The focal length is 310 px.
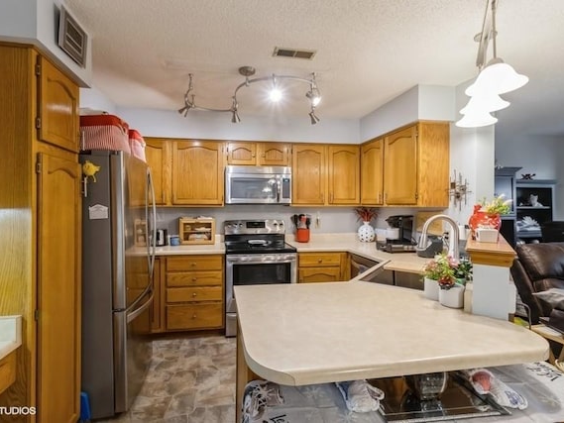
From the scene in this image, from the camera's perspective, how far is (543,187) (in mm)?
5052

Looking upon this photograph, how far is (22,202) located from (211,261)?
190 centimetres

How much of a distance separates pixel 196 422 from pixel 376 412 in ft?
4.71

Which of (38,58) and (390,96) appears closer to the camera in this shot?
(38,58)

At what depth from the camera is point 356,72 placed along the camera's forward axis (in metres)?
2.49

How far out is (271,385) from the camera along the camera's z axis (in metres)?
1.05

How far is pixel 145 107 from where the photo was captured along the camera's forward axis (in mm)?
3241

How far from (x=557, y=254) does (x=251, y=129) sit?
2.97 m

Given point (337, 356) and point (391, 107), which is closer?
point (337, 356)

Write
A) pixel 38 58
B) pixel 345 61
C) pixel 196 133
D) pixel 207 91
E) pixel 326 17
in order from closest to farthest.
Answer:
pixel 38 58, pixel 326 17, pixel 345 61, pixel 207 91, pixel 196 133

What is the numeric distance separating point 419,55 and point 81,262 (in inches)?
103

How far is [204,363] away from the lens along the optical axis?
2.60 m

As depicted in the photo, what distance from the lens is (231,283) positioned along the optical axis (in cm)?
309

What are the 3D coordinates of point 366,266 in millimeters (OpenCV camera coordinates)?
(802, 531, 2992)

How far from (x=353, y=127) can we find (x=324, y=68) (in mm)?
1540

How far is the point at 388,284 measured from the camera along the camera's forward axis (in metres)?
1.82

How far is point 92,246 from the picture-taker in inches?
71.6

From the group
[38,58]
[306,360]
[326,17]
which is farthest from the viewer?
[326,17]

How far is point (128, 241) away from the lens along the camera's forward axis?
1.94 metres

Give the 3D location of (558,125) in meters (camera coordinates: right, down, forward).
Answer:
(3.75, -1.17, 4.37)

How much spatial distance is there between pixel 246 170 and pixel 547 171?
489 centimetres

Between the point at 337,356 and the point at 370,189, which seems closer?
the point at 337,356

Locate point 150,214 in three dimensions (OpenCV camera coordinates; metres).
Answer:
(-1.24, 0.03, 2.84)
